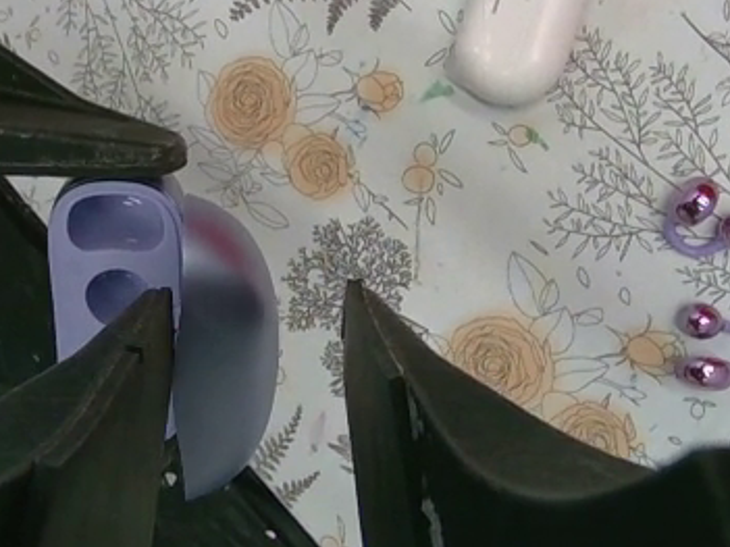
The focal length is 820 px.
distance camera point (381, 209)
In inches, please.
Close to 13.1 in.
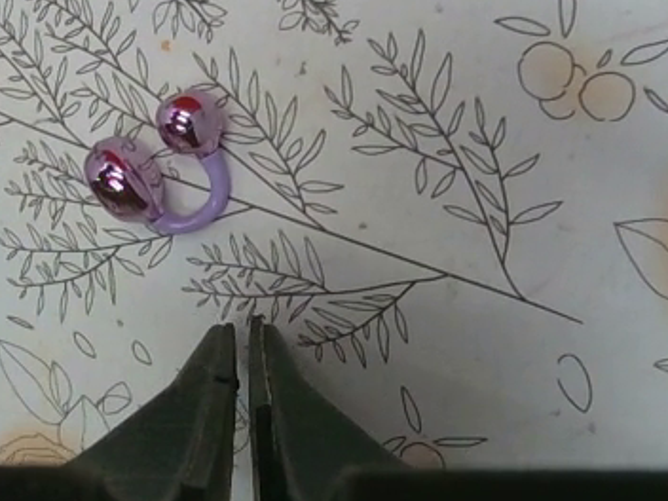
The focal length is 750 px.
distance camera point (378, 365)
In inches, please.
Close to 5.8 in.
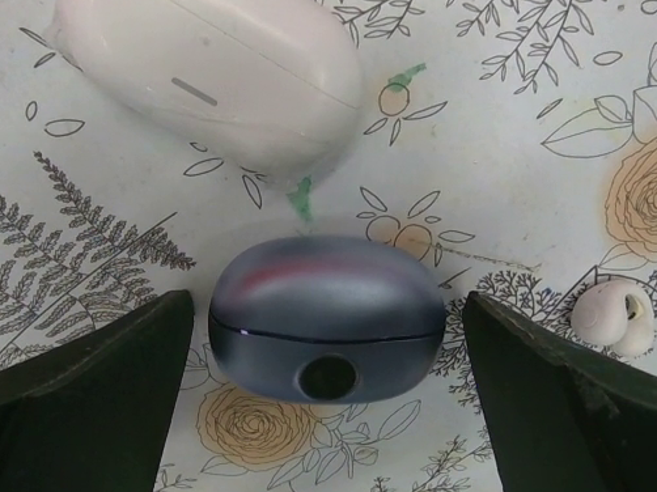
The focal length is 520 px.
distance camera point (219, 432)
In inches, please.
Close to 6.8 in.
